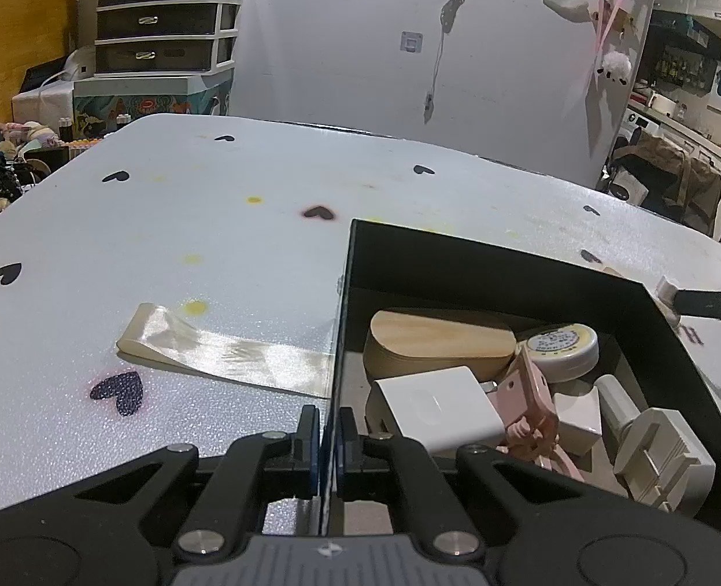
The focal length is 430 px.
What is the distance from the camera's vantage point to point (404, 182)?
0.471 metres

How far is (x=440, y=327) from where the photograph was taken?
23.6 centimetres

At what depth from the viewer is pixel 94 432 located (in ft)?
0.542

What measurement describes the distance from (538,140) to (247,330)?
1.167 metres

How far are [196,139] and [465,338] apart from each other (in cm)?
43.0

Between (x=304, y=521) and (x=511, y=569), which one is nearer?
(x=511, y=569)

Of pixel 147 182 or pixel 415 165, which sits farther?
pixel 415 165

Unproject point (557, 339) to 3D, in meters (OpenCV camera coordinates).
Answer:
(0.115, 0.026, 0.233)

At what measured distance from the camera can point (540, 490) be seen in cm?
7.4

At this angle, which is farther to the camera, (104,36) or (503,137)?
(503,137)

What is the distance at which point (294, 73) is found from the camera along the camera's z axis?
107.5 centimetres

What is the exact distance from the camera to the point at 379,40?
101.4cm

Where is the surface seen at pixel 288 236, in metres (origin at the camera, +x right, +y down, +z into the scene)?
(-0.056, -0.044, 0.336)

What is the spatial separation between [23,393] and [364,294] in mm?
200

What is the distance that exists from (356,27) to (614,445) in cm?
112.6

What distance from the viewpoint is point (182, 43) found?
2.699ft

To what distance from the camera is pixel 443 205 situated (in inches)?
17.47

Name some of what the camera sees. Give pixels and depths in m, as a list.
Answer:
- white plastic charger (437, 408): 0.184 m
- black box (496, 264): 0.241 m
- pink clip (531, 403): 0.190 m
